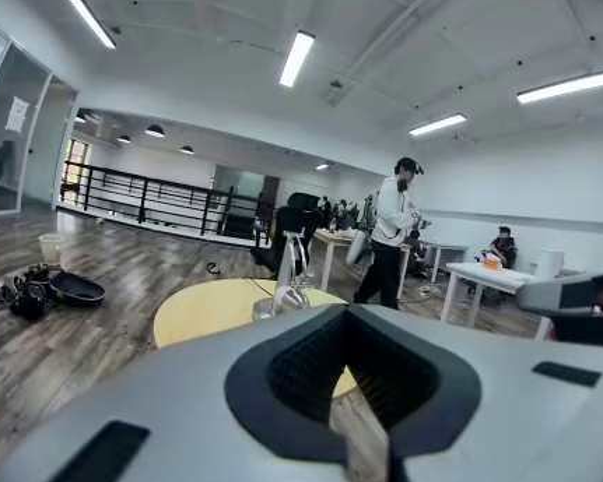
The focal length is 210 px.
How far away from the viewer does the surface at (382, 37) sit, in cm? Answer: roughly 185.7 cm
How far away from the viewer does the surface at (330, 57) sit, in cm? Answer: roughly 273.2 cm
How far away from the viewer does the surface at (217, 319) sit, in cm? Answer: roughly 57.4 cm
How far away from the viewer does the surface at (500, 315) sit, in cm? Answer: roughly 215.4 cm
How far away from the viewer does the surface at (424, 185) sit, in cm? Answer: roughly 476.7 cm
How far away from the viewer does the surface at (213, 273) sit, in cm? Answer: roughly 273.2 cm
